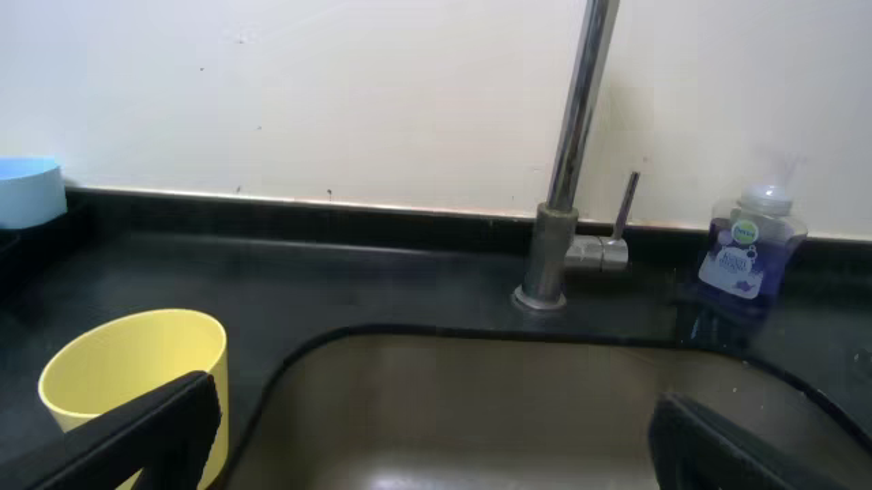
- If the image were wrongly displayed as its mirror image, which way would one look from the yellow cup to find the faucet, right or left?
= left
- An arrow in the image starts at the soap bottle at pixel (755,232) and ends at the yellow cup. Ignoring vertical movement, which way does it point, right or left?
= left
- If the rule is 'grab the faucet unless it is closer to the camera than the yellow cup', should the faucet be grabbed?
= yes
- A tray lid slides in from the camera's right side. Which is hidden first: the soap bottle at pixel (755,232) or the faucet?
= the soap bottle
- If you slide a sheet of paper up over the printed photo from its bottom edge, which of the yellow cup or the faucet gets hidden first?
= the yellow cup
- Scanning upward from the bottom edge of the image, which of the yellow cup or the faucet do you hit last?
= the faucet
